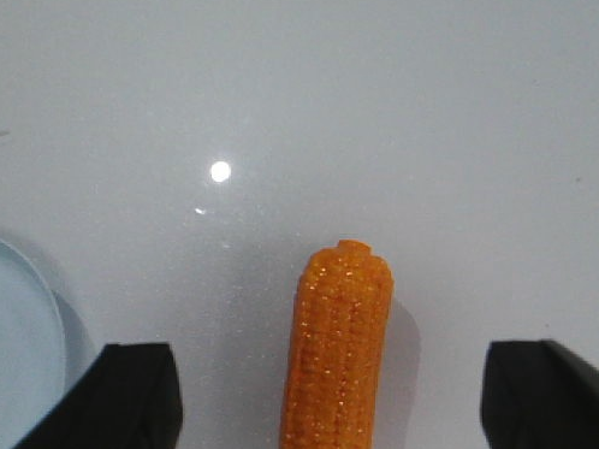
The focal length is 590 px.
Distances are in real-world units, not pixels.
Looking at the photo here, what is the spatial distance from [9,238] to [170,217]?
96mm

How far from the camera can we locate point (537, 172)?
0.33m

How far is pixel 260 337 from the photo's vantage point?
12.40 inches

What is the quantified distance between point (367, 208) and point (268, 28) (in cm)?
14.4

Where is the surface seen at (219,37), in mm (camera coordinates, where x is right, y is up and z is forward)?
(-52, 122, 392)

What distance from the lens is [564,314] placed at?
30.0cm

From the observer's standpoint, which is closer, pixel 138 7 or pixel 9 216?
pixel 9 216

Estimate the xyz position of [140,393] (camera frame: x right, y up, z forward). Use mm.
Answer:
(-26, -27, 96)

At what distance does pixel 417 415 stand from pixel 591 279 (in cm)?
11.4

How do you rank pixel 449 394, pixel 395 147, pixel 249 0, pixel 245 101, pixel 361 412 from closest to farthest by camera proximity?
pixel 361 412, pixel 449 394, pixel 395 147, pixel 245 101, pixel 249 0

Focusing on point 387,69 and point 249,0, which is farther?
point 249,0

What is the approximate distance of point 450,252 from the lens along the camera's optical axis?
0.32 m

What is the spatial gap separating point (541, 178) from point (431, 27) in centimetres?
12.1

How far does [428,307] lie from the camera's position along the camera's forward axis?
1.016ft

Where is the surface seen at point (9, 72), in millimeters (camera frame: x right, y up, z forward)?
(-191, 100, 400)

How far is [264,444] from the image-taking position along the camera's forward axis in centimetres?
29.6

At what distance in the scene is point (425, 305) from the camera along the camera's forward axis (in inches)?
12.21

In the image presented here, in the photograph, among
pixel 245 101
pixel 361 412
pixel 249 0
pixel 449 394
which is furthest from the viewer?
pixel 249 0

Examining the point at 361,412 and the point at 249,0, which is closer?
the point at 361,412

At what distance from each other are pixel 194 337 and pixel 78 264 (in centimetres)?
8.2

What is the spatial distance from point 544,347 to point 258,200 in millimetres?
252

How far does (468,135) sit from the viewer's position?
344 mm

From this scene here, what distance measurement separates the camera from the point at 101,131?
1.229 ft
